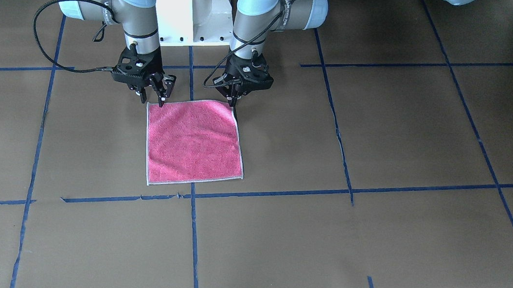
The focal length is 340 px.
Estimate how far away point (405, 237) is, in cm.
81.4
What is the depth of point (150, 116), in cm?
91.9
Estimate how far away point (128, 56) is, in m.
0.755
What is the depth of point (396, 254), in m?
0.794
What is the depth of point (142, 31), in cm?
70.6
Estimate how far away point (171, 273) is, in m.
0.757
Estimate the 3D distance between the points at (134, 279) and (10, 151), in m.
0.463
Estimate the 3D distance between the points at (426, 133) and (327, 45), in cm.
39.0
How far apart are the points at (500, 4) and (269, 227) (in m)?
1.173
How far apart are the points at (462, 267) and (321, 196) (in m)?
0.355
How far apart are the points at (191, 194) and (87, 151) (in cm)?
29.6
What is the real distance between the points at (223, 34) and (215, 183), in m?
0.479
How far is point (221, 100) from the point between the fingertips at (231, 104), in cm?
3.3
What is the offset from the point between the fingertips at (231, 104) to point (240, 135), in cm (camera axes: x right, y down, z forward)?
2.5, 8.7, -1.8
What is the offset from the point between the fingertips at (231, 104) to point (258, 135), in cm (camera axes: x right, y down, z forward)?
7.4, 8.6, -0.8
